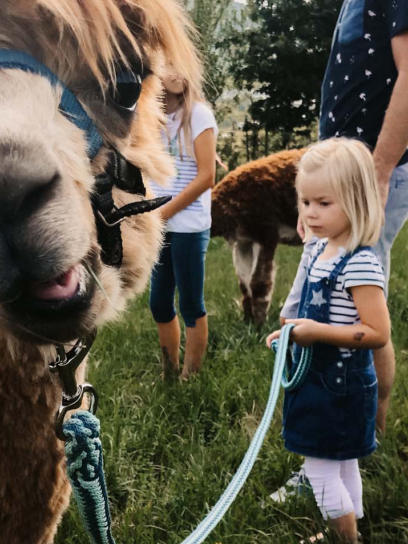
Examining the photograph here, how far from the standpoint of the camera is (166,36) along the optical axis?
146cm

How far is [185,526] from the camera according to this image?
8.62 feet

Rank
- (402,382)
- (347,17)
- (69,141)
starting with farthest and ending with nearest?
(402,382) > (347,17) > (69,141)

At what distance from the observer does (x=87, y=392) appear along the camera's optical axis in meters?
1.29

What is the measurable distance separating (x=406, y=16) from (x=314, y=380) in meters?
1.31

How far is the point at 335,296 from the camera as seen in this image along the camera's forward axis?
2.40 metres

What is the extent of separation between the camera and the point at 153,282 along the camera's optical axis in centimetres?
424

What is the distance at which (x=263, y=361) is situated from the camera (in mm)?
4203

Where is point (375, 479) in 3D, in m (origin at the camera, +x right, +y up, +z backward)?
(0.64, -0.78, -2.68)

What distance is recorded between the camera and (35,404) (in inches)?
49.4

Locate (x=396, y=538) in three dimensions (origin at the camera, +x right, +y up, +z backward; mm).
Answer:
(662, -918, -2452)

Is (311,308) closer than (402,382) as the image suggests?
Yes

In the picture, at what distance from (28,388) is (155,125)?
0.73 m

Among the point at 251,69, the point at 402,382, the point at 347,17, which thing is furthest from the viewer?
the point at 251,69

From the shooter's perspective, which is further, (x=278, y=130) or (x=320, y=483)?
(x=278, y=130)

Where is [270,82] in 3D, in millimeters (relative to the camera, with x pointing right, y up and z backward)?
(1544, 4457, -18406)

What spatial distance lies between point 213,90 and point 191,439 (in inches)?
58.8

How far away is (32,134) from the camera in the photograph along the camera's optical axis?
3.55 ft

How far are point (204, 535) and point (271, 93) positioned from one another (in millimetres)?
17682

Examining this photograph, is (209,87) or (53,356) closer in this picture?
(53,356)

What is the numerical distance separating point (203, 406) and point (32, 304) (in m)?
2.61

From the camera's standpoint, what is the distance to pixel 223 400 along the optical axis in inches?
140

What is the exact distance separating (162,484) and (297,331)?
1034 millimetres
